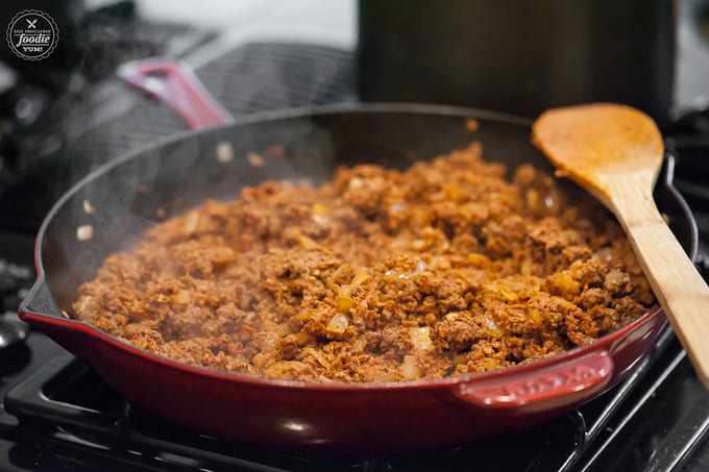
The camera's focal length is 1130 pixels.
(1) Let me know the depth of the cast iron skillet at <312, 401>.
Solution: Approx. 19.0 inches
